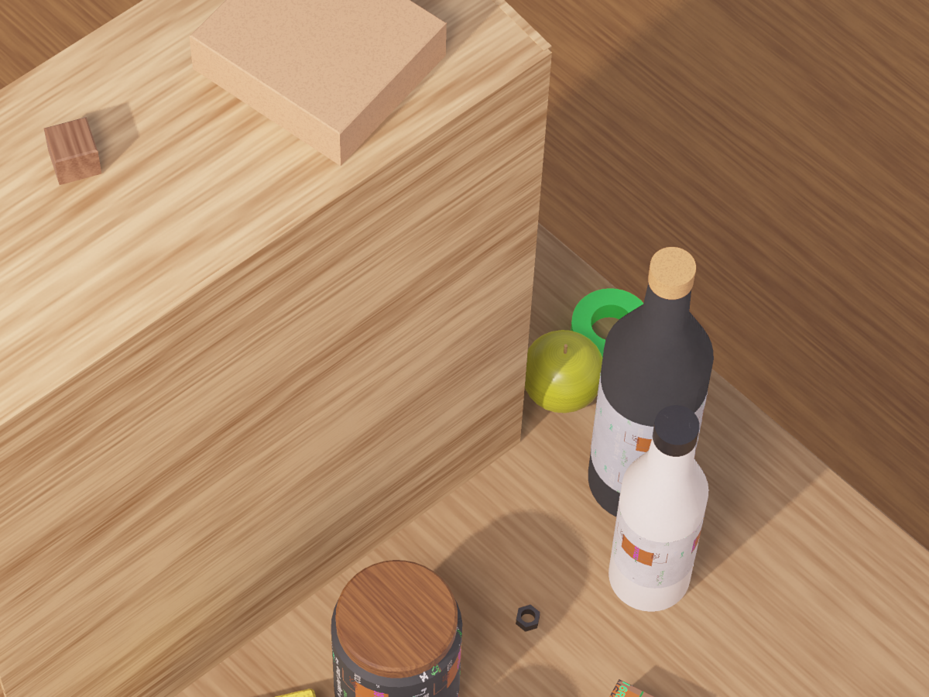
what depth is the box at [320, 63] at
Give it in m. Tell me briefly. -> 1.60 meters or so.
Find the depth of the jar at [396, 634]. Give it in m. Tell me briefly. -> It's roughly 1.86 meters from the lens.
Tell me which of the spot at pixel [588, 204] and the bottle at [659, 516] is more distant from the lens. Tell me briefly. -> Looks like the spot at pixel [588, 204].
